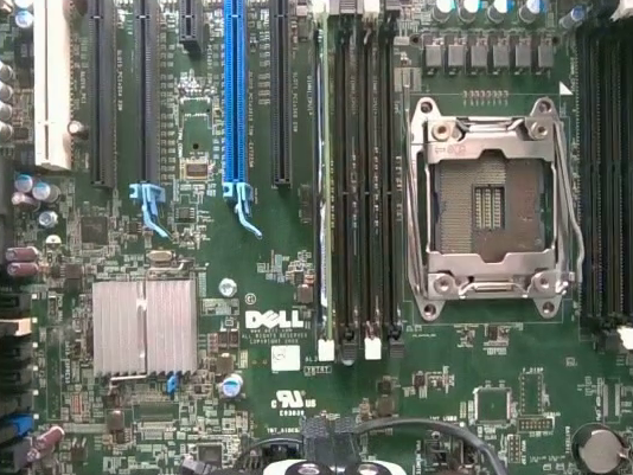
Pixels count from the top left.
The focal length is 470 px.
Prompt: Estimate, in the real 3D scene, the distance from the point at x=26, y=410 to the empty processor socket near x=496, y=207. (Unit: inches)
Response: 9 in

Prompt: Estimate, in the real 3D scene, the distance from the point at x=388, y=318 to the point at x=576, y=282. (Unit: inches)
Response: 4 in

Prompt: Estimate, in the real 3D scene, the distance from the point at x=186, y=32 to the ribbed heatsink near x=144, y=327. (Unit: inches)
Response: 5 in

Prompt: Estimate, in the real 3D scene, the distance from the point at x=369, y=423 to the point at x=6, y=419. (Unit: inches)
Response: 6 in

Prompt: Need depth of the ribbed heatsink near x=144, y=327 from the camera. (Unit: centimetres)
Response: 21 cm

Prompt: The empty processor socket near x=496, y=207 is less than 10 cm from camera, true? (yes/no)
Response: No

